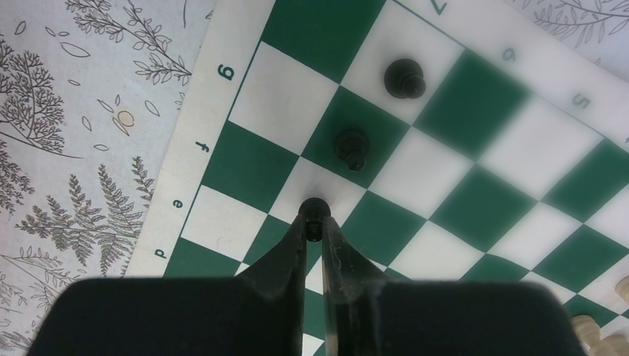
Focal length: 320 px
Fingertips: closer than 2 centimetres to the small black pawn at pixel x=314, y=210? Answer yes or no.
yes
